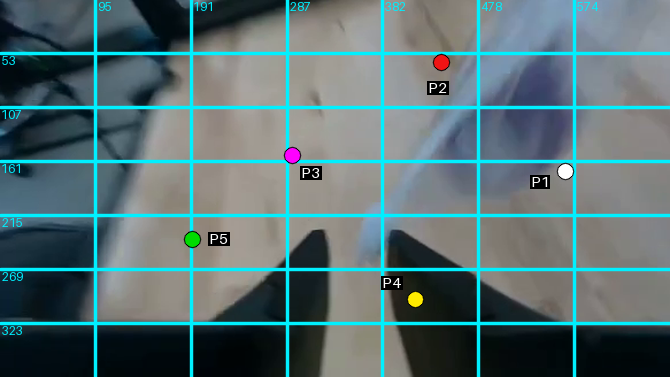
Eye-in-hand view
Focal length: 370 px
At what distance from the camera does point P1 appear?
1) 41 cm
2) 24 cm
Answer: 2) 24 cm
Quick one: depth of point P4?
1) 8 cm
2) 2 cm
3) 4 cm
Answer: 1) 8 cm
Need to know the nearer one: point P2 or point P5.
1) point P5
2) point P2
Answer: 1) point P5
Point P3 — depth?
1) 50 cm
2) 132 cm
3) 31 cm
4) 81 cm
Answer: 3) 31 cm
